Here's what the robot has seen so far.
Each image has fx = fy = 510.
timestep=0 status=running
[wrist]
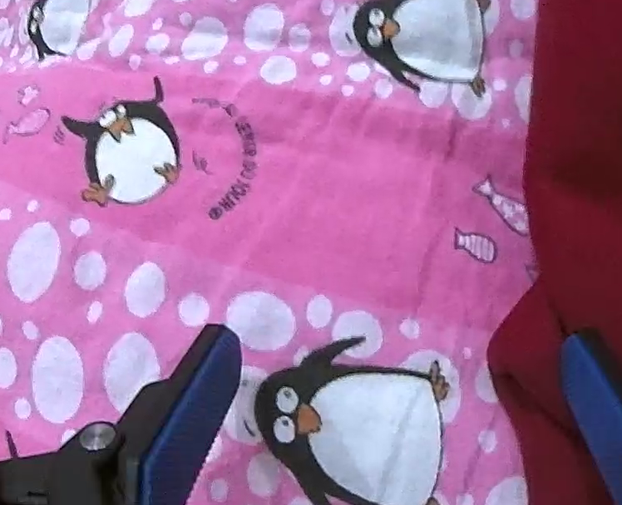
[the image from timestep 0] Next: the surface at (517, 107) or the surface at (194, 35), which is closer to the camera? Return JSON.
{"answer": "surface at (517, 107)"}
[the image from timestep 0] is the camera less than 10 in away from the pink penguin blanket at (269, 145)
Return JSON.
{"answer": true}
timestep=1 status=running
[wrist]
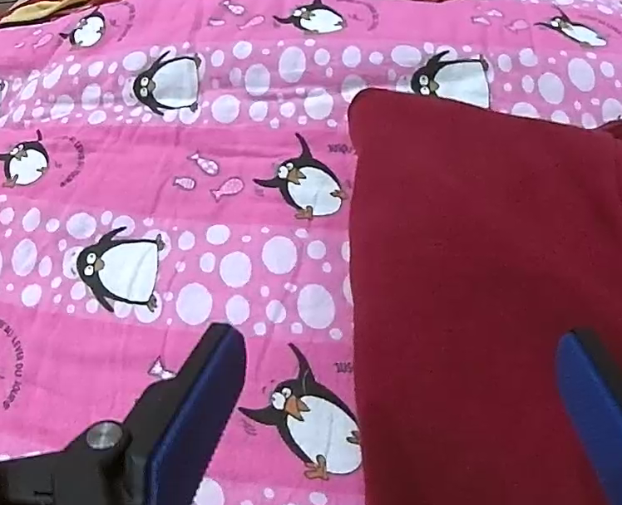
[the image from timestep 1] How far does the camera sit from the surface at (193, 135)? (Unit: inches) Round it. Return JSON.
{"answer_in": 13}
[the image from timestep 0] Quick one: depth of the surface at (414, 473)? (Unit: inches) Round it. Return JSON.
{"answer_in": 5}
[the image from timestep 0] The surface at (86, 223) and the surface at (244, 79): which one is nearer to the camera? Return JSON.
{"answer": "surface at (86, 223)"}
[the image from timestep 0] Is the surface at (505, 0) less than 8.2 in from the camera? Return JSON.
{"answer": true}
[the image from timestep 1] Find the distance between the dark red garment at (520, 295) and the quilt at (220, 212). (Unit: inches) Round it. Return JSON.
{"answer_in": 7}
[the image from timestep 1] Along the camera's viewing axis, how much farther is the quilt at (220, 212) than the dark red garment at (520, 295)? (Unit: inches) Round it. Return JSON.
{"answer_in": 5}
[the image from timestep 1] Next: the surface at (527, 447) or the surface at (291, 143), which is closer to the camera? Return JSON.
{"answer": "surface at (527, 447)"}
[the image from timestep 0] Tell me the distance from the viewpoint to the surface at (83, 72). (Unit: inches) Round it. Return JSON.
{"answer_in": 7}
